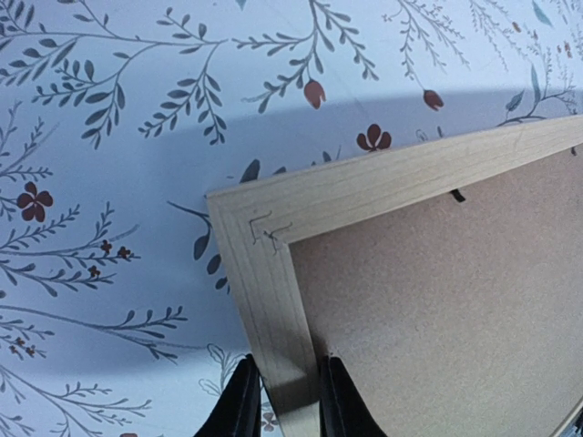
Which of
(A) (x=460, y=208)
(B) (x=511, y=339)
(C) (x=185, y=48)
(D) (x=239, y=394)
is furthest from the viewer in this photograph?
(B) (x=511, y=339)

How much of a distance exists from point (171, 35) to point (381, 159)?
0.083 metres

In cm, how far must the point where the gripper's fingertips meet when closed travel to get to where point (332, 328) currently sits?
2.2

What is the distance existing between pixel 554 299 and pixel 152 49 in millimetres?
255

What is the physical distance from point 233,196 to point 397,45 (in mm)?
95

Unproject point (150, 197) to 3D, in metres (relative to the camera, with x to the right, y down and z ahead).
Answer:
(-0.045, -0.006, 0.094)

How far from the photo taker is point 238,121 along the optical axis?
0.100 metres

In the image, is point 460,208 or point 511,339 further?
point 511,339

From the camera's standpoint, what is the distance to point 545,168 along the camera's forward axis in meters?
0.131

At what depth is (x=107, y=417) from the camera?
0.095 meters

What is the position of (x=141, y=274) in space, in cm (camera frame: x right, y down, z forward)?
(-5.0, 2.0, 9.6)

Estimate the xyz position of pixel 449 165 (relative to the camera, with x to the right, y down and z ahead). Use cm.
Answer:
(5.9, -1.8, 10.4)

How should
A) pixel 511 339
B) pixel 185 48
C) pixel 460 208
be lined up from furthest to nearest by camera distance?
1. pixel 511 339
2. pixel 460 208
3. pixel 185 48

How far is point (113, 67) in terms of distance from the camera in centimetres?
8.6

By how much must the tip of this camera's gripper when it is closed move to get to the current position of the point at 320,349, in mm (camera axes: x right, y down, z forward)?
(11, -3, 12)

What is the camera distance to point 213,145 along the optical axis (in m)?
0.098

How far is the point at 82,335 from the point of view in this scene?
9.1 cm

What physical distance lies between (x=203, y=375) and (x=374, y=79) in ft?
0.437

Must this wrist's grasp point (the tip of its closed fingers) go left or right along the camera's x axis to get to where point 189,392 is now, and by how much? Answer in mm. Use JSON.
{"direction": "left", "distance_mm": 39}

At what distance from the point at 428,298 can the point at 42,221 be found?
149mm

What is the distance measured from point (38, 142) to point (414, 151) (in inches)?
5.08

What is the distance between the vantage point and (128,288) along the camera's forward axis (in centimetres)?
9.5

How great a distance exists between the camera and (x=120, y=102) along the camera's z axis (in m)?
0.088

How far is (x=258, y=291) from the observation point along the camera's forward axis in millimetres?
89

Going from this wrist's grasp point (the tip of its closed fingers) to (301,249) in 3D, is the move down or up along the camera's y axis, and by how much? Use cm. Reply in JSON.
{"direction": "up", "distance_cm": 4.0}

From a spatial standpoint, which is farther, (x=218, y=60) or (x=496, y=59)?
(x=496, y=59)
